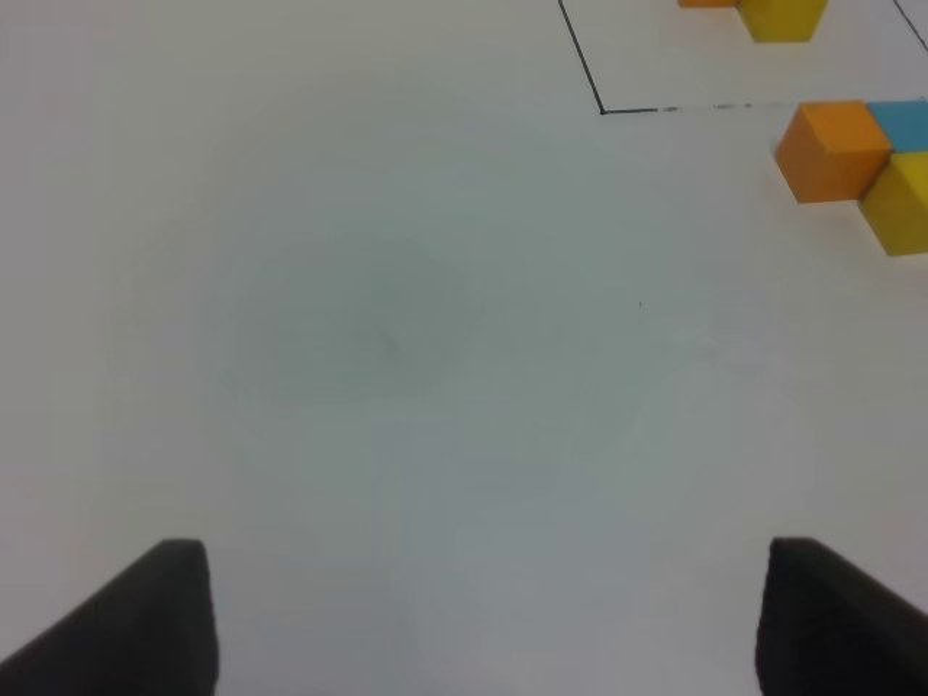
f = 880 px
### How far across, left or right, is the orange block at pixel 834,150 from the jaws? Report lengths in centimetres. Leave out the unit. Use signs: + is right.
18.9

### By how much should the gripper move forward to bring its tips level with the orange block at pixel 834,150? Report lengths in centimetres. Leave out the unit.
36.8

